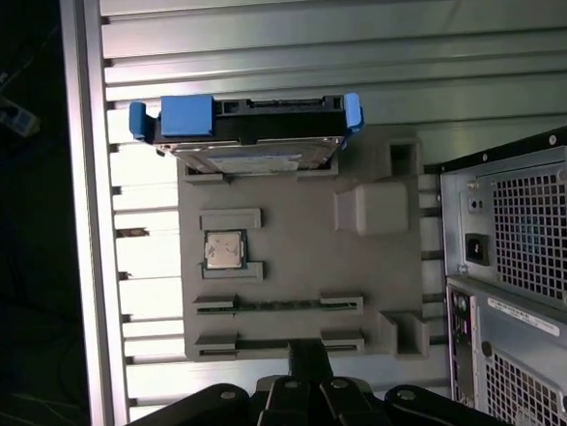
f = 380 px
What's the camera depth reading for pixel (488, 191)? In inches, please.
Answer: About 11.5 in from the camera.
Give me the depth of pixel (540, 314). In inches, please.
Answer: The camera is 8.5 in from pixel (540, 314).
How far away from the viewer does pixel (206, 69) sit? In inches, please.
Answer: About 13.8 in.
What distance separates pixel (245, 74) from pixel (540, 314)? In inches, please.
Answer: Close to 11.5 in.
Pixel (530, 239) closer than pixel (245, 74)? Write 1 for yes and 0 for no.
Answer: 1
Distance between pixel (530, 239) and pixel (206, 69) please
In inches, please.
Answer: Somewhere around 11.6 in.
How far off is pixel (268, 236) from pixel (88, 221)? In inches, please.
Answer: Close to 6.6 in.
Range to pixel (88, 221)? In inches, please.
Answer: Somewhere near 13.8 in.
